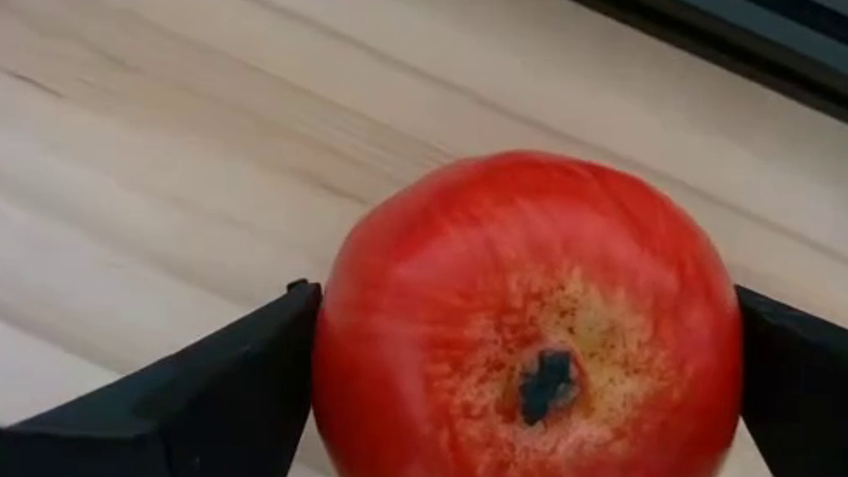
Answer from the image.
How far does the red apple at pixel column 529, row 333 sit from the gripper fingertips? The red apple at pixel column 529, row 333 is 33 millimetres away.
